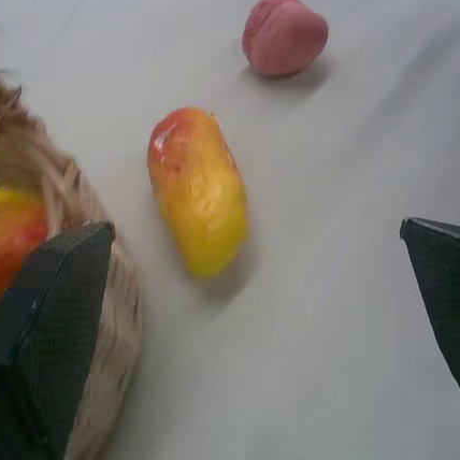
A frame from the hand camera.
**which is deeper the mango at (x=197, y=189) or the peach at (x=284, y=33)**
The peach.

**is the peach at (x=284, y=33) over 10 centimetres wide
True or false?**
False.

